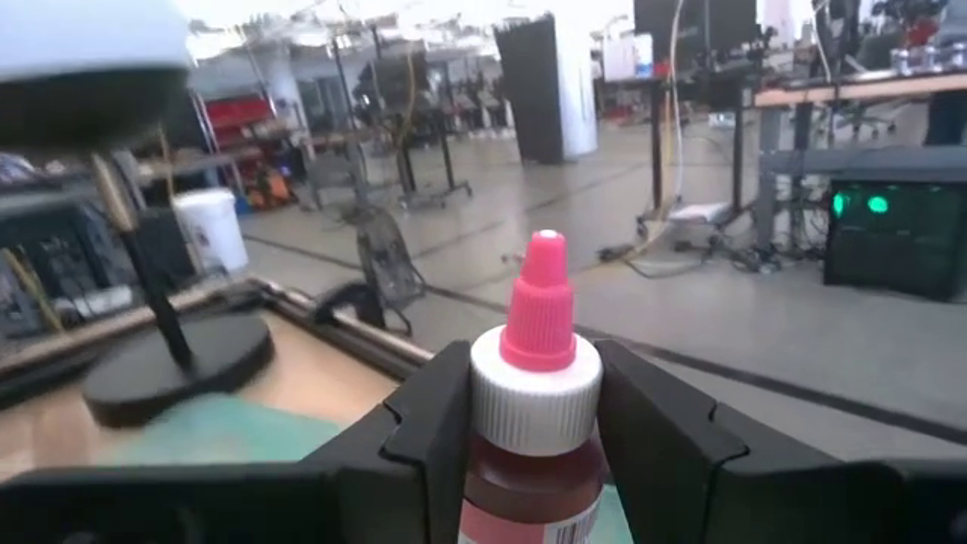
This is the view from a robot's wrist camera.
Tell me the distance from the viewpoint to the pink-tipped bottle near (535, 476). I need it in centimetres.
~9.0 cm
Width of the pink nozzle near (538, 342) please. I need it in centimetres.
~1.1 cm
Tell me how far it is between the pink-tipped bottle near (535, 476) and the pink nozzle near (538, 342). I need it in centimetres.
~2.5 cm
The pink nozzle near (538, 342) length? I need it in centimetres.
~2.5 cm
